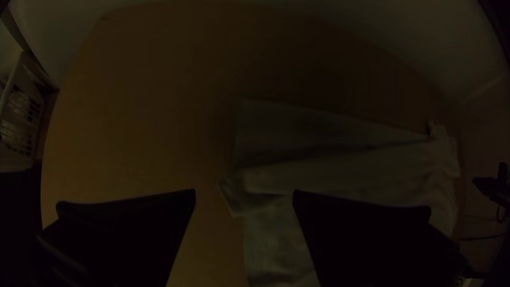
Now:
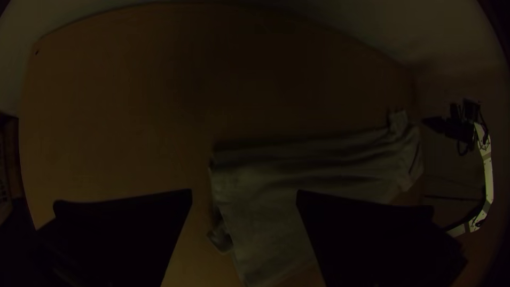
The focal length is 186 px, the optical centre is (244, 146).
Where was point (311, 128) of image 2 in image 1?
[347, 107]
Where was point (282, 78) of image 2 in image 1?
[317, 61]
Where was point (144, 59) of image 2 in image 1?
[196, 30]
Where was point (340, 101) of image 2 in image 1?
[377, 94]
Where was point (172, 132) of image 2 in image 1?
[209, 81]
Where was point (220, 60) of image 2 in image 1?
[261, 38]
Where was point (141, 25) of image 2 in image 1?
[196, 10]
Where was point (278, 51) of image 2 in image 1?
[313, 41]
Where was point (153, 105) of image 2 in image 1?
[196, 59]
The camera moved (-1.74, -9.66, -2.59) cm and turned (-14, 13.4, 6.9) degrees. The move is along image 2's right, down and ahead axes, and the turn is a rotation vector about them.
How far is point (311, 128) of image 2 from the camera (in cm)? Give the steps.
Match in image 1: (347, 107)
Lens distortion: too large to triangulate
Depth by eye ≈ 25.3 cm
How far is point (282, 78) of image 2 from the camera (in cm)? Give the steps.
Match in image 1: (317, 61)
Lens distortion: too large to triangulate
Depth by eye ≈ 24.0 cm
